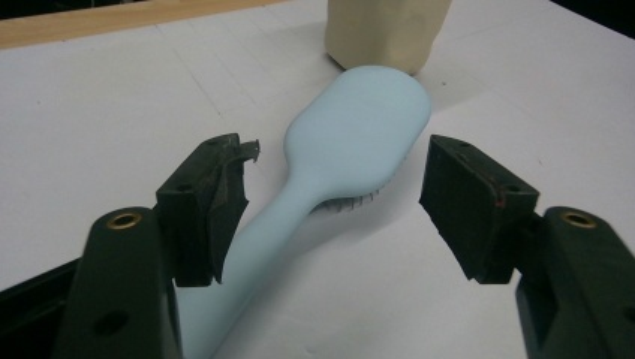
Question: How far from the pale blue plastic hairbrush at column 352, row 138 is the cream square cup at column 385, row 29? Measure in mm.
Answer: I'd say 108 mm.

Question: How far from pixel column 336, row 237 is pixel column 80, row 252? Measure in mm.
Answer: I'd say 140 mm.

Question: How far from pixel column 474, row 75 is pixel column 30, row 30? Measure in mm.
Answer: I'd say 443 mm.

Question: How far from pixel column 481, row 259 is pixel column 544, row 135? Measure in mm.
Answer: I'd say 255 mm.

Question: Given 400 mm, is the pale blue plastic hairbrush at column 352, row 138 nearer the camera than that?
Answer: yes

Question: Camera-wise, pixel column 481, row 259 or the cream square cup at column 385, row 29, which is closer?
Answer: Looks like pixel column 481, row 259.

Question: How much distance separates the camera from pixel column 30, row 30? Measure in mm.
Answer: 321 mm or so.

